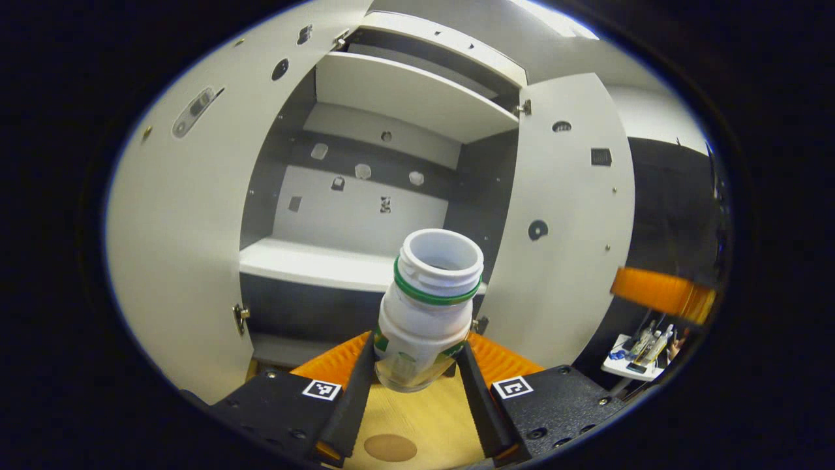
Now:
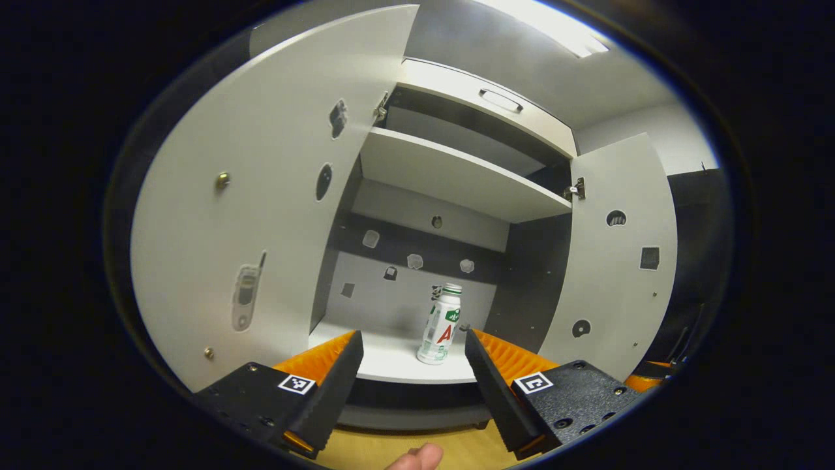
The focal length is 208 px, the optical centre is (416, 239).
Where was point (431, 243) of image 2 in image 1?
[380, 155]
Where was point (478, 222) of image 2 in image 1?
[428, 140]
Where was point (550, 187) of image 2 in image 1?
[498, 104]
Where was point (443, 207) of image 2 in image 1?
[394, 125]
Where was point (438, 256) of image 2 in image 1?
[386, 166]
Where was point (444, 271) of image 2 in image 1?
[393, 182]
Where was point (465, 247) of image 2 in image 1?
[414, 160]
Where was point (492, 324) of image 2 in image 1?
hidden
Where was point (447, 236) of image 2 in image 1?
[396, 149]
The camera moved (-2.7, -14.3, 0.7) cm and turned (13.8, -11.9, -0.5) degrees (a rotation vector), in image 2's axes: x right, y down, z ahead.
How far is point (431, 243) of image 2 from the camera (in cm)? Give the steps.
Match in image 1: (380, 155)
Lens distortion: too large to triangulate
Estimated depth ~ 60.4 cm
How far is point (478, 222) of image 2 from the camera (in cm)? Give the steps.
Match in image 1: (428, 140)
Lens distortion: too large to triangulate
Estimated depth ~ 63.1 cm
